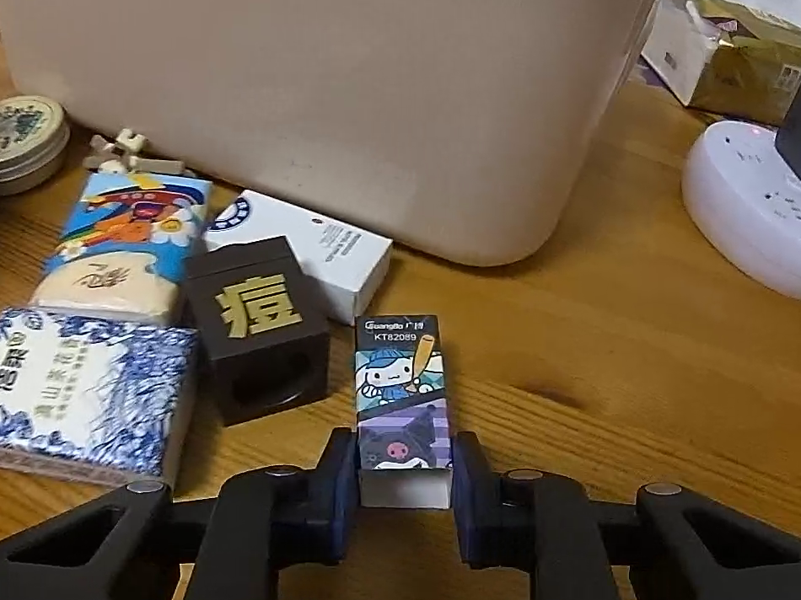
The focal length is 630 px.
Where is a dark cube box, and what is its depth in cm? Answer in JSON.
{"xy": [260, 329], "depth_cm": 15.9}
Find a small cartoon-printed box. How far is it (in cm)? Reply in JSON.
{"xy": [404, 409], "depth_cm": 14.2}
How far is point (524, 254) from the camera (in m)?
0.223
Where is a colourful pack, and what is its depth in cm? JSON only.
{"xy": [130, 241], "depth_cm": 18.5}
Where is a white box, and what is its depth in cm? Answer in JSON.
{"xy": [319, 249], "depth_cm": 20.6}
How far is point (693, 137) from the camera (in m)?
0.347
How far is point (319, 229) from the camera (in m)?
0.213
